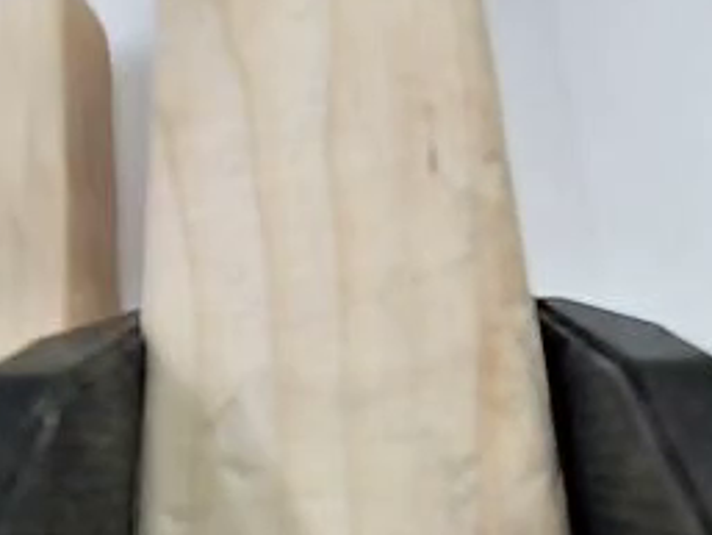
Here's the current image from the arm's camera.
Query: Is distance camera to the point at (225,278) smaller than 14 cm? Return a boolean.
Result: True
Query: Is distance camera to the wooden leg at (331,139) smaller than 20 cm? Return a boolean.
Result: True
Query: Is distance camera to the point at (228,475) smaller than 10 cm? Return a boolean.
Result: True
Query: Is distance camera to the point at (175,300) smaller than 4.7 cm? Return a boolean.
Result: False
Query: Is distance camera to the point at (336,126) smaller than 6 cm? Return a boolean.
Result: False
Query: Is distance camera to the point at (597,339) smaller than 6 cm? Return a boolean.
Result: False
